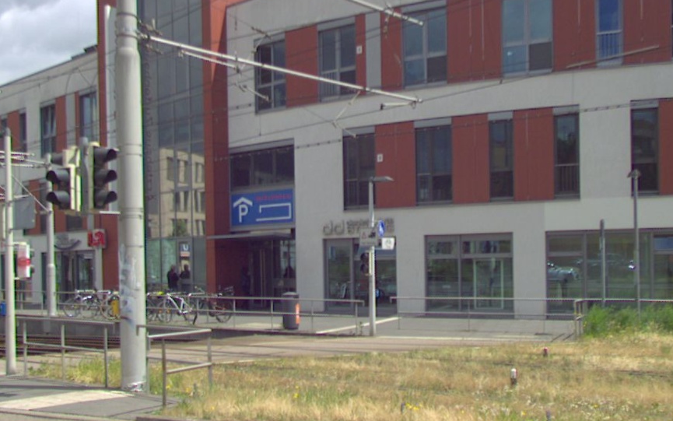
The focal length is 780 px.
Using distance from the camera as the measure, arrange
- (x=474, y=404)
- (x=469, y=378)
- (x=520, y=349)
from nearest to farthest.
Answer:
(x=474, y=404) → (x=469, y=378) → (x=520, y=349)

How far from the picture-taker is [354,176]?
2869 centimetres

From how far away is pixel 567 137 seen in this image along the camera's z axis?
25.8m

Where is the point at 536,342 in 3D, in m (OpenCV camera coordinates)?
(4.61, 2.98, 18.15)

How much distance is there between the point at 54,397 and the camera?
391 inches

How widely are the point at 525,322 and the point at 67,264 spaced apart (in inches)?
992

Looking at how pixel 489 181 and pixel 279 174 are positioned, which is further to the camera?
pixel 279 174

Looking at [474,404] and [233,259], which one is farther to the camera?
[233,259]

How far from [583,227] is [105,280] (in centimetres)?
2127

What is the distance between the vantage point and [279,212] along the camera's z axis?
3011 cm

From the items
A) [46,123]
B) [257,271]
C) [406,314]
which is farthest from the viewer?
[46,123]

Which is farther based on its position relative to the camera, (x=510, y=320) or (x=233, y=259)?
(x=233, y=259)

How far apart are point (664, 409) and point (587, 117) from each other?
702 inches

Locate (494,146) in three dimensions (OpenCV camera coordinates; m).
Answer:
(5.20, -2.02, 26.46)

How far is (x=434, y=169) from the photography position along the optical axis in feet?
89.5

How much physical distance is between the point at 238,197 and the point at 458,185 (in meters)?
9.49

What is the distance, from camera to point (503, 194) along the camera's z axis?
1031 inches

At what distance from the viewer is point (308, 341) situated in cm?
1968

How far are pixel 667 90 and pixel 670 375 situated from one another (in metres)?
15.4

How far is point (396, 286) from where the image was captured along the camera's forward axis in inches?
1077

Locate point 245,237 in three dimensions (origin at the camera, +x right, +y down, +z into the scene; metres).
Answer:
(-3.46, 1.00, 29.12)

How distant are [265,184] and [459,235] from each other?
8.30 meters

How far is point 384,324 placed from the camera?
960 inches
